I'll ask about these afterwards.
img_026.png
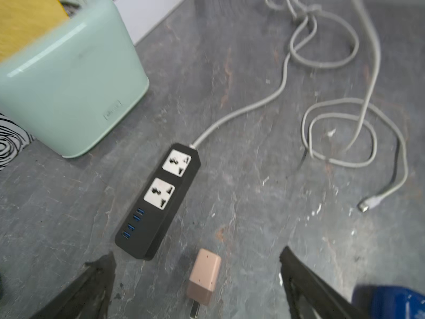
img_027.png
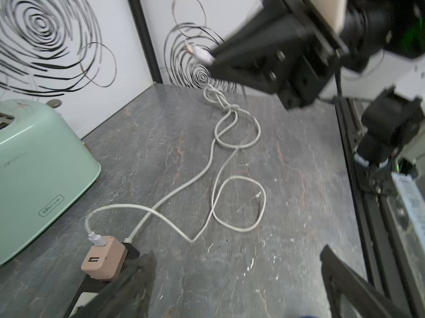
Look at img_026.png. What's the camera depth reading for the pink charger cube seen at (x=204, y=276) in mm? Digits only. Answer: 187
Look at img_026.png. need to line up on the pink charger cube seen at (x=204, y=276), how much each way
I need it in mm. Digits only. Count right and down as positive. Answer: (9, 97)
